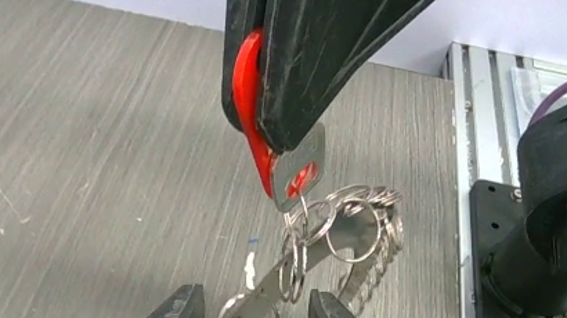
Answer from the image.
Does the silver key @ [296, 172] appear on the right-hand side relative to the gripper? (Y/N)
Y
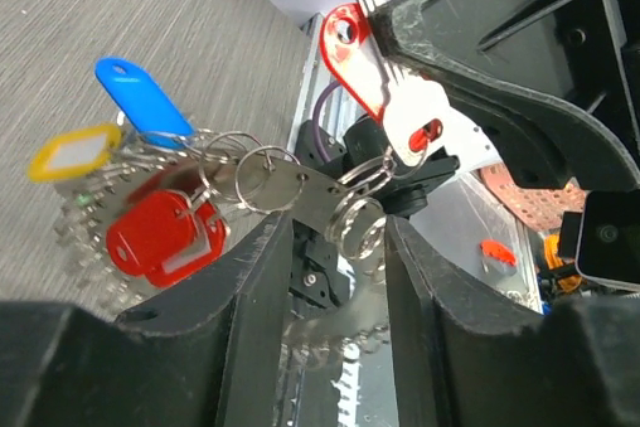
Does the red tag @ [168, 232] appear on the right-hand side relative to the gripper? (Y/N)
N
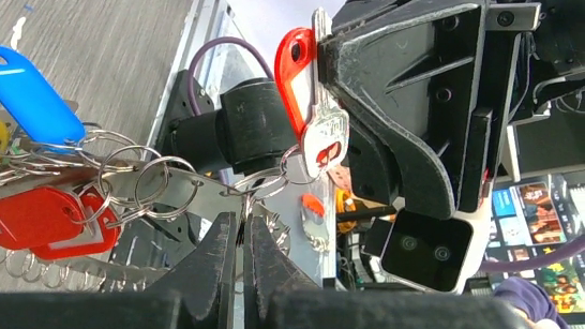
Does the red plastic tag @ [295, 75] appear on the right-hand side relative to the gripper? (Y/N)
Y
